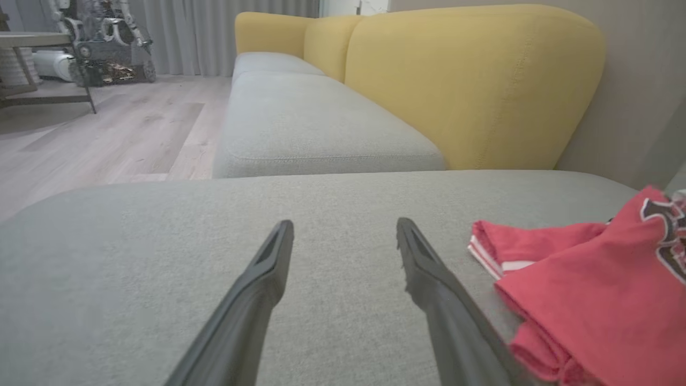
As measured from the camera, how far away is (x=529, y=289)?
195 mm

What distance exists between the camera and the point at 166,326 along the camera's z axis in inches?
6.96

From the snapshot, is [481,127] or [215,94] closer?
[481,127]

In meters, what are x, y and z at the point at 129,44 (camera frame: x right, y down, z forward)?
(-2.035, -1.533, 2.388)

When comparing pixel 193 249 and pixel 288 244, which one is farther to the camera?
pixel 193 249

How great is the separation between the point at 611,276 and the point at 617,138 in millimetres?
661

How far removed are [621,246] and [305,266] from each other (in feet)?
0.82

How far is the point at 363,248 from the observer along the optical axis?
0.26 meters

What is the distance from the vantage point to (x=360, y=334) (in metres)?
0.18

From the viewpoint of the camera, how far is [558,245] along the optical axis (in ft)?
0.78

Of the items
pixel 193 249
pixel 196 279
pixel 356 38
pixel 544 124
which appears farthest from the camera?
pixel 356 38

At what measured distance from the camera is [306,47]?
2.34 m

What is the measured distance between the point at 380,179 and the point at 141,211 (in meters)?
0.31

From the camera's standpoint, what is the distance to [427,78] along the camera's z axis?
30.92 inches

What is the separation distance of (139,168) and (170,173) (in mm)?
144

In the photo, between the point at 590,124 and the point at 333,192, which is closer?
the point at 333,192

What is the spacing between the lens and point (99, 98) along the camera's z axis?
1.92 m

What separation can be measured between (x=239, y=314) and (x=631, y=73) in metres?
0.92

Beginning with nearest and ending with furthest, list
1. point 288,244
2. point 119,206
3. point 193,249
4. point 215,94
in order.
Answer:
point 288,244
point 193,249
point 119,206
point 215,94

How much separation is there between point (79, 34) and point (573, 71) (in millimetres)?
3727

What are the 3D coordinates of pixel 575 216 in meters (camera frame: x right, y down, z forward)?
(0.317, 0.017, 0.346)

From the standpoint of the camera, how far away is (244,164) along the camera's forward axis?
0.52m

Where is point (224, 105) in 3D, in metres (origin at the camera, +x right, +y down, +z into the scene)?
(-0.930, -0.778, 2.041)
